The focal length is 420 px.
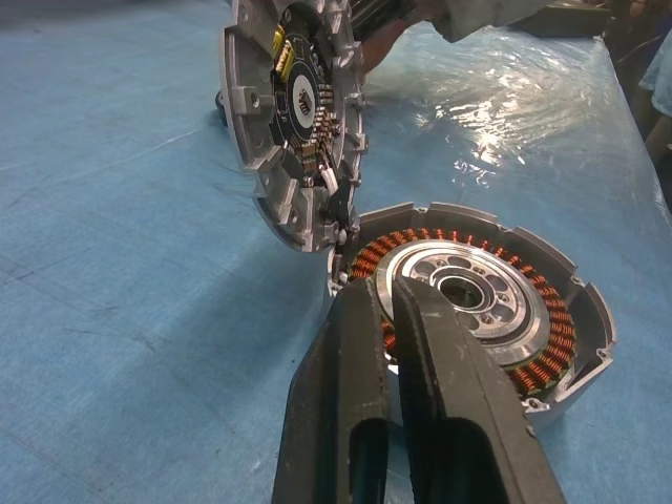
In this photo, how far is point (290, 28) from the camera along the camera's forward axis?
0.356 ft

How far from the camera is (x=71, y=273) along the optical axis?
14.8 centimetres

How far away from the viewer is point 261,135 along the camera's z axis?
0.089 m

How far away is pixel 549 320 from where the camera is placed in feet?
0.414

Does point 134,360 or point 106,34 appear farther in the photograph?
point 106,34

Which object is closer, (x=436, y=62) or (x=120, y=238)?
(x=120, y=238)

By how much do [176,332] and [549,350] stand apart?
0.374 ft

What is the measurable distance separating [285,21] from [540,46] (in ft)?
2.031

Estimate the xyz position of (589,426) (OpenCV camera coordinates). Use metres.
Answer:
(0.079, 0.054, 0.128)

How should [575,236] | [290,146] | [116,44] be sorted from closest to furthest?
[290,146]
[575,236]
[116,44]

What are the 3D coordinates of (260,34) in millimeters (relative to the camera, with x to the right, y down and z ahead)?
(-16, -48, 90)

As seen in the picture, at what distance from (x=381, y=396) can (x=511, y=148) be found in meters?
0.277

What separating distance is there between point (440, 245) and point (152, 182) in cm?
14.0

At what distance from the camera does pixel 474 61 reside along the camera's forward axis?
470 mm

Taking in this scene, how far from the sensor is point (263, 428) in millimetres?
113

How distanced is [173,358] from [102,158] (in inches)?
5.40

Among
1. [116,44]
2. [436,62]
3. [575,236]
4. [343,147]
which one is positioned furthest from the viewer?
[436,62]

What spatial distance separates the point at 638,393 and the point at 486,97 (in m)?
0.302

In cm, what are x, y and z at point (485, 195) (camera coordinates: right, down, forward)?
(8.4, -3.2, 23.4)

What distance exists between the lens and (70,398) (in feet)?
0.370

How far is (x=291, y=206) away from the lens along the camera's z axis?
0.098 meters

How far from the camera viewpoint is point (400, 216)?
15.4cm

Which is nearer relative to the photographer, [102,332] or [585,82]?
[102,332]
